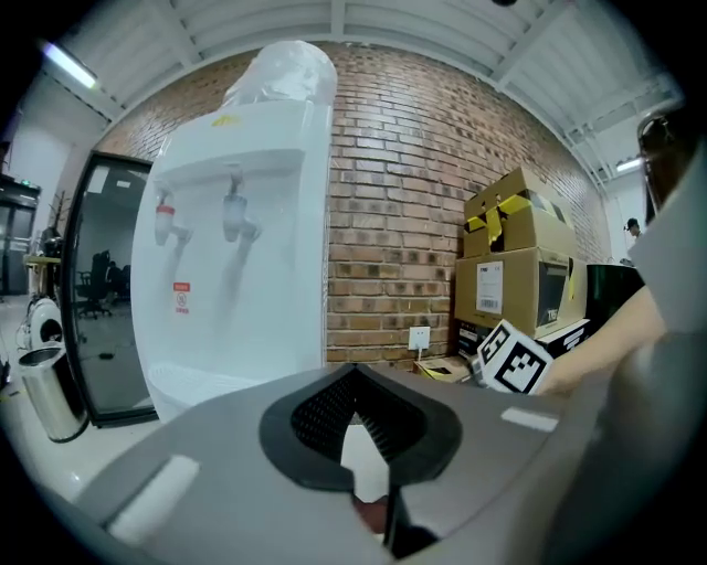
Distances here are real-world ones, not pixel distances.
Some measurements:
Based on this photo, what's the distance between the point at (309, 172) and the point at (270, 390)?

I'd say 0.201 metres.

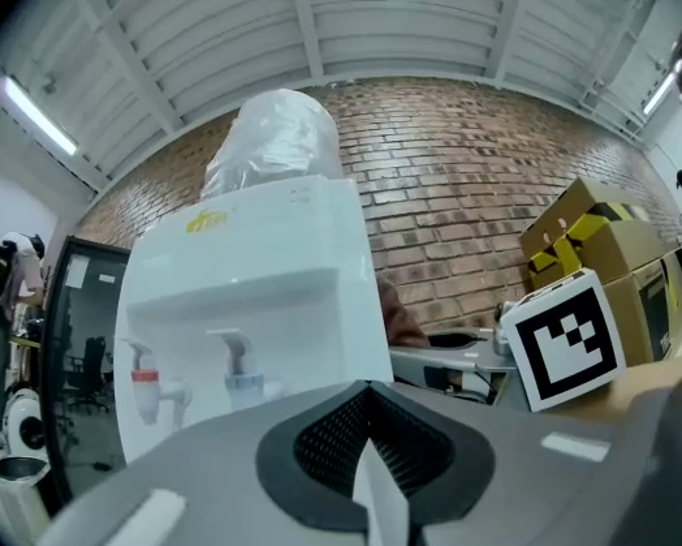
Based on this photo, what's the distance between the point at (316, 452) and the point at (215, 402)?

I'd say 0.147 metres.

